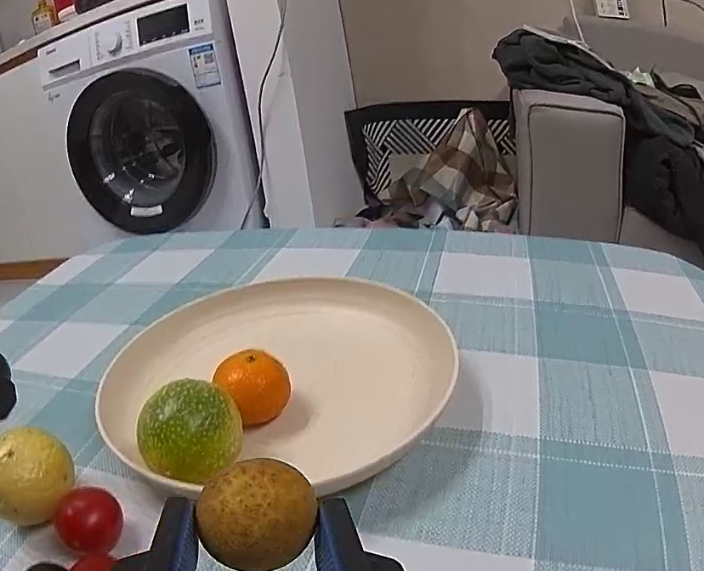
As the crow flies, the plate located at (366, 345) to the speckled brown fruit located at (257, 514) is 22 cm.
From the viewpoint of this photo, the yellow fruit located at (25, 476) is 19 cm away.
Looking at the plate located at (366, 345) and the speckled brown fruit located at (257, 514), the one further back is the plate.
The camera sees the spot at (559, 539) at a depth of 19 cm.
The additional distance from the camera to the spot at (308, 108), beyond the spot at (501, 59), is 26 cm.
